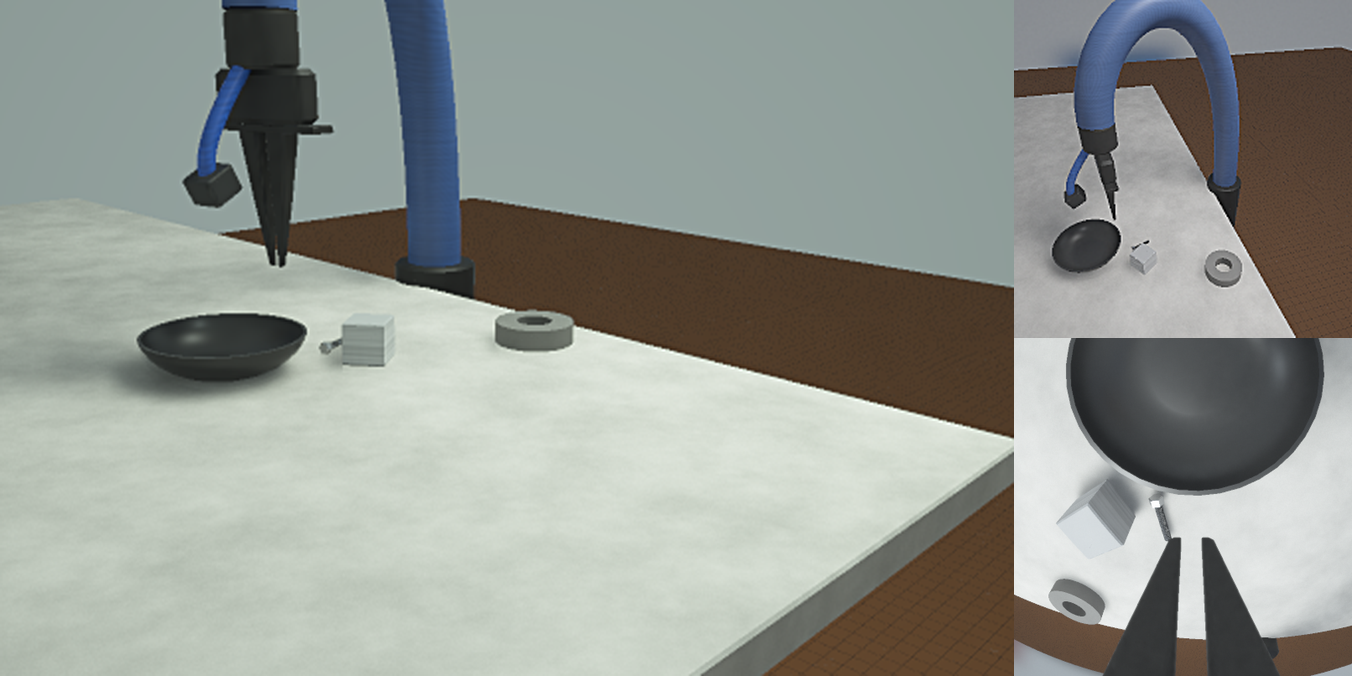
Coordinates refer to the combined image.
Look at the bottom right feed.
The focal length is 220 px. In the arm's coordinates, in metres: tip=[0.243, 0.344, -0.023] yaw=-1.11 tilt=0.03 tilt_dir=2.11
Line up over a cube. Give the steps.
Cube: at (1098, 521)
Going straight down, the gripper lands at: (1194, 478)
Gap right in the image: about -0.059 m
Gap up in the image: about -0.023 m
Image right, in the arm's axes = (cos(yaw), sin(yaw)) = (cos(-1.11), sin(-1.11)) = (0.445, -0.896)
Image up, in the arm's axes = (-sin(yaw), cos(yaw)) = (0.896, 0.445)
Move = gap right * image right + gap up * image up = -0.059 * (0.445, -0.896) + (-0.023) * (0.896, 0.445) = (-0.047, 0.043) m
Target = tip + move = (0.243, 0.344) + (-0.047, 0.043) = (0.196, 0.387) m
Distance to move = sqrt((-0.047)^2 + 0.043^2) = 0.064 m
Already lined up (within 0.02 m)? 0.064 >= 0.02, so no
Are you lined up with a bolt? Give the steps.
Bolt: at (1156, 503)
Going straight down, the gripper lands at: (1194, 478)
Gap right in the image: about -0.026 m
Gap up in the image: about -0.025 m
Image right, in the arm's axes = (cos(yaw), sin(yaw)) = (cos(-1.11), sin(-1.11)) = (0.445, -0.896)
Image up, in the arm's axes = (-sin(yaw), cos(yaw)) = (0.896, 0.445)
Move = gap right * image right + gap up * image up = -0.026 * (0.445, -0.896) + (-0.025) * (0.896, 0.445) = (-0.034, 0.012) m
Target = tip + move = (0.243, 0.344) + (-0.034, 0.012) = (0.209, 0.356) m
Distance to move = sqrt((-0.034)^2 + 0.012^2) = 0.036 m
Lined up (within 0.02 m)? 0.036 >= 0.02, so no
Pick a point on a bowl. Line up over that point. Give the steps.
Bowl: at (1194, 382)
Going straight down, the gripper lands at: (1194, 478)
Gap right in the image: about -0.001 m
Gap up in the image: about 0.053 m
Image right, in the arm's axes = (cos(yaw), sin(yaw)) = (cos(-1.11), sin(-1.11)) = (0.445, -0.896)
Image up, in the arm's axes = (-sin(yaw), cos(yaw)) = (0.896, 0.445)
Move = gap right * image right + gap up * image up = -0.001 * (0.445, -0.896) + 0.053 * (0.896, 0.445) = (0.047, 0.024) m
Target = tip + move = (0.243, 0.344) + (0.047, 0.024) = (0.290, 0.368) m
Distance to move = sqrt(0.047^2 + 0.024^2) = 0.053 m
Already lined up (within 0.02 m)? 0.053 >= 0.02, so no
